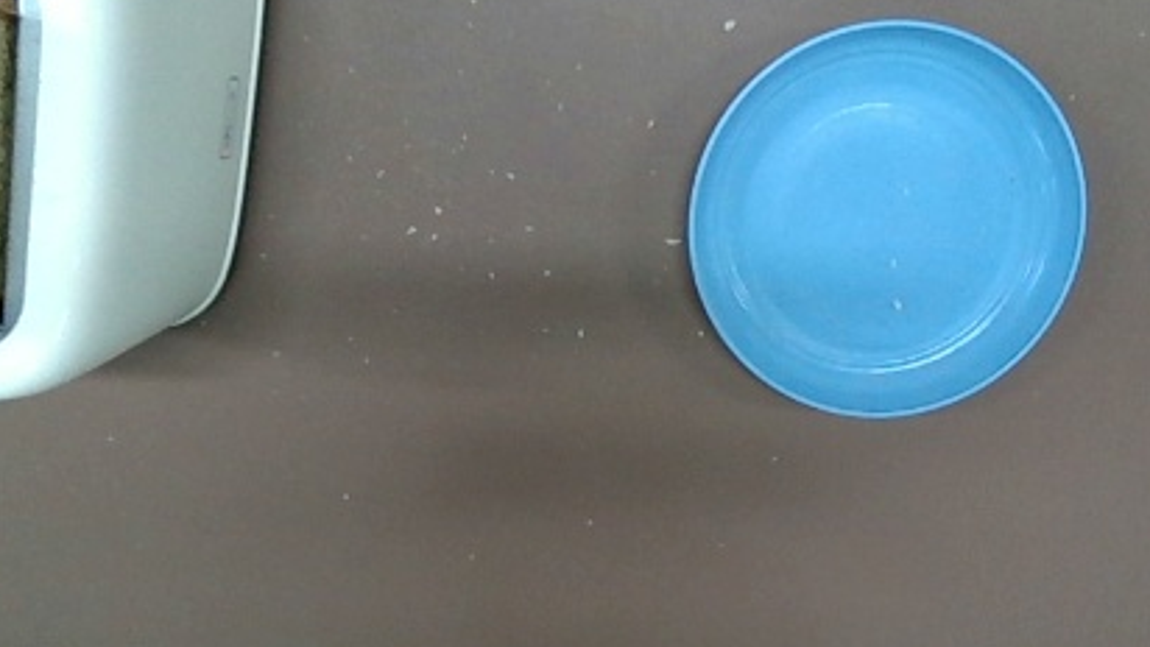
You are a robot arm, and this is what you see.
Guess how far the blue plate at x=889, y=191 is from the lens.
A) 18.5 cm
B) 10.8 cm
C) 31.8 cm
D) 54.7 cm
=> D) 54.7 cm
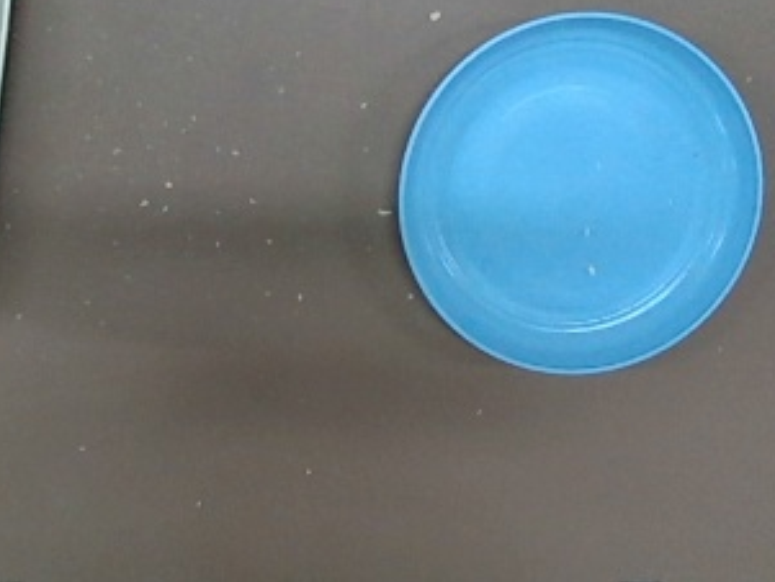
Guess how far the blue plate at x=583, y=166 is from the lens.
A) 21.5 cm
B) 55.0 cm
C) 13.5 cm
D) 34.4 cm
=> B) 55.0 cm
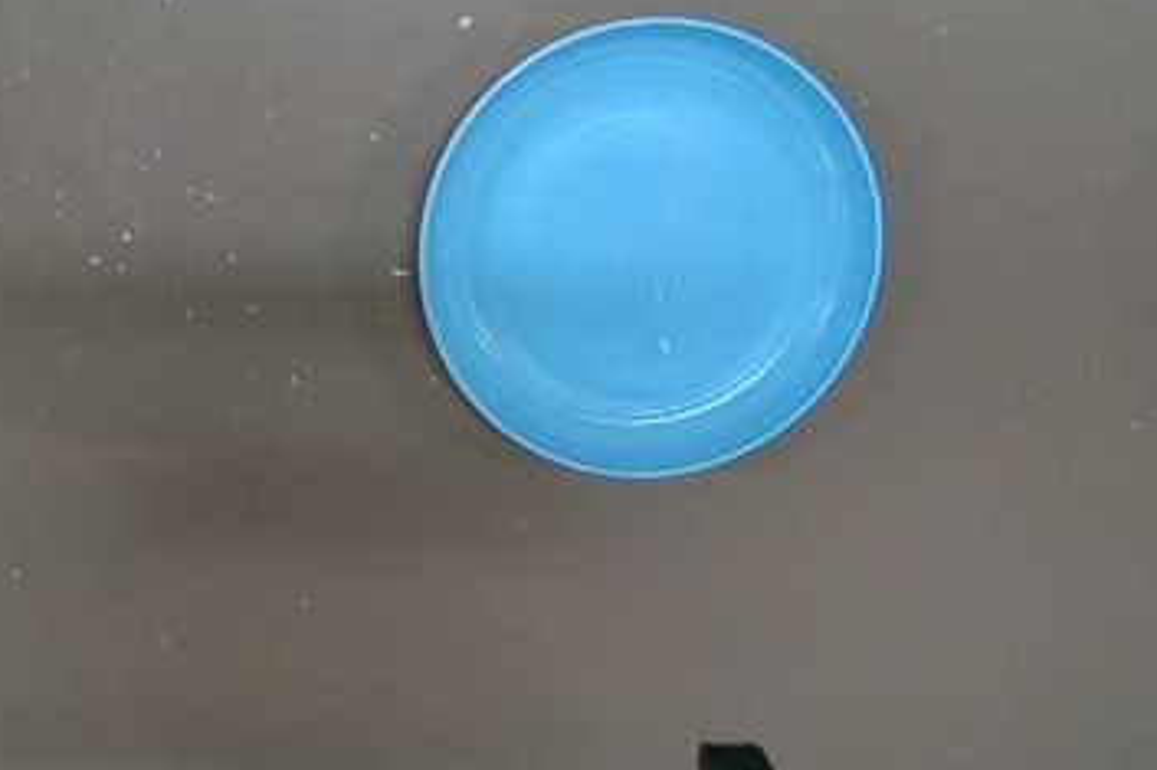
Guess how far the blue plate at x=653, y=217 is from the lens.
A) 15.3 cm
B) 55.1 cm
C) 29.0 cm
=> B) 55.1 cm
